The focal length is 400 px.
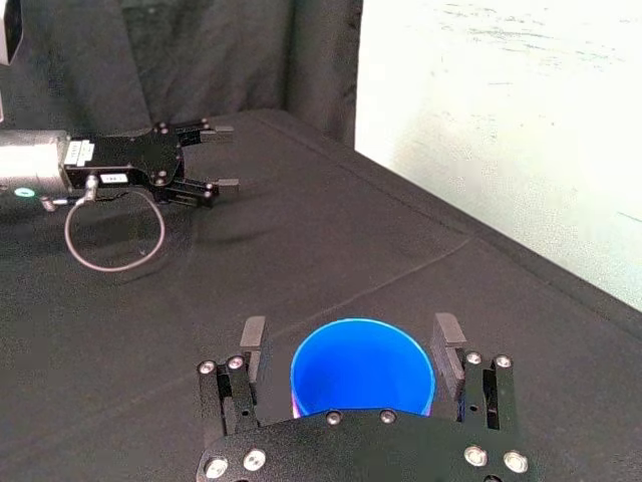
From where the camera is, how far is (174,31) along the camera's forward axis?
689 mm

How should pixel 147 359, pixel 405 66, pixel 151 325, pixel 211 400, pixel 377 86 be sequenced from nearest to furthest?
pixel 211 400 → pixel 147 359 → pixel 151 325 → pixel 405 66 → pixel 377 86

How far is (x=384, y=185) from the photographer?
0.555 meters

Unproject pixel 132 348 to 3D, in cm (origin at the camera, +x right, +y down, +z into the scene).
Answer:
(-15.7, 8.3, 32.1)

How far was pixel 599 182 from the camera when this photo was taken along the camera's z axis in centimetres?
59.4

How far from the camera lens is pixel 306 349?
0.197 metres

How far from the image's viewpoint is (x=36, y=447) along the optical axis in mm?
255

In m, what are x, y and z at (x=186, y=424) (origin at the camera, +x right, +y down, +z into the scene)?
(-0.095, 0.121, 0.268)

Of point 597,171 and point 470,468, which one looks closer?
point 470,468

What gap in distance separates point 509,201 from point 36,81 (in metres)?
0.849

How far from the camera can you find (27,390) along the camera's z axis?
0.289 meters

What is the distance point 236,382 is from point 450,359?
0.087 metres

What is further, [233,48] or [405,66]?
[405,66]

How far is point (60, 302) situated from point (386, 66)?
83.9cm

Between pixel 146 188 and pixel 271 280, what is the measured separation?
0.143 meters

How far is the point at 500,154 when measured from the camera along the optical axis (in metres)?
0.733

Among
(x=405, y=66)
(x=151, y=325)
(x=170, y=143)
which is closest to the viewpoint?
(x=151, y=325)

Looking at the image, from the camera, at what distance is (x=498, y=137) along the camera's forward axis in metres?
0.726

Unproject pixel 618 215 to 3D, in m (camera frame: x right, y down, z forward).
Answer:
(0.438, -0.048, 0.585)

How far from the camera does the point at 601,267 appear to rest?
0.632m

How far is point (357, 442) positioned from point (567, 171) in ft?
2.187

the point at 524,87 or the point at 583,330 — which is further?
the point at 524,87

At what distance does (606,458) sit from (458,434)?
20.5 cm
